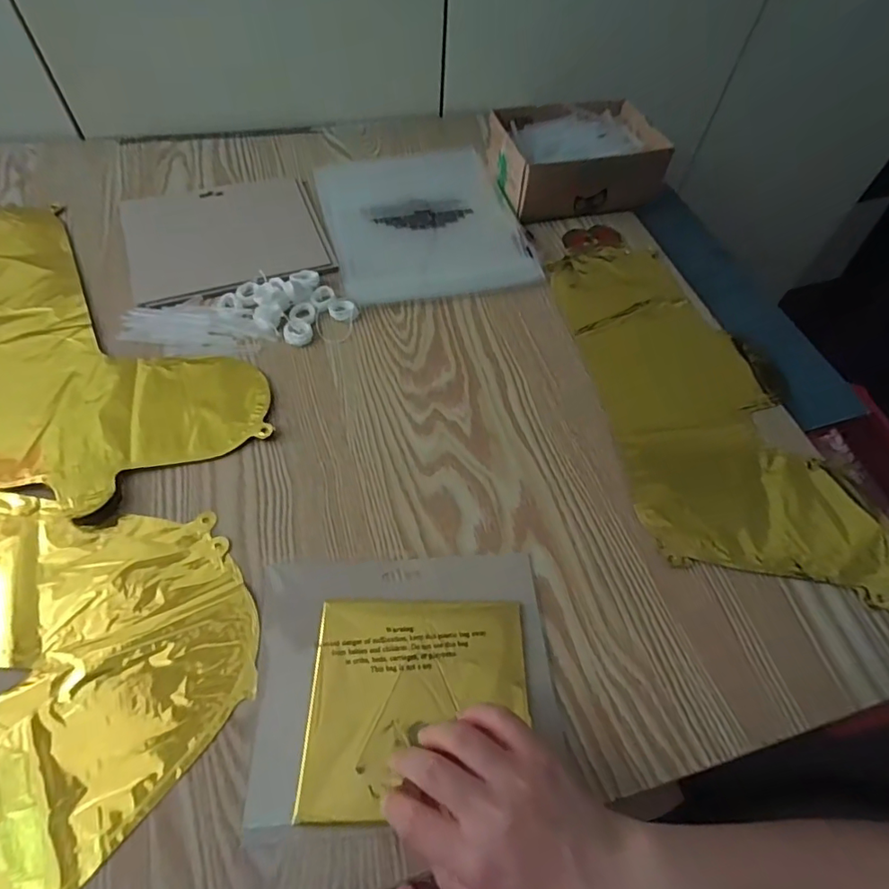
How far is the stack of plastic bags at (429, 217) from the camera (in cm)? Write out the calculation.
Endpoints: (329, 241), (514, 215)
Physical span ≈ 21.3 cm
Apparent span = √((514 − 329)² + (241 − 215)²) = 187 px
Focal length ≈ 530 px
Depth = focal length × physical span / apparent span = 530 × 21.3 / 187 = 60.4 cm
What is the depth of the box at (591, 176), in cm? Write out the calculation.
Endpoints: (490, 168), (674, 149)
Physical span ≈ 22.6 cm
Apparent span = √((674 − 490)² + (168 − 149)²) = 185 px
Depth = focal length × physical span / apparent span = 530 × 22.6 / 185 = 64.7 cm
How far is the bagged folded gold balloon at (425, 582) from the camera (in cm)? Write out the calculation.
Endpoints: (255, 728), (564, 728)
Physical span ≈ 20.6 cm
Apparent span = 564 − 255 = 309 px
Depth = focal length × physical span / apparent span = 530 × 20.6 / 309 = 35.3 cm
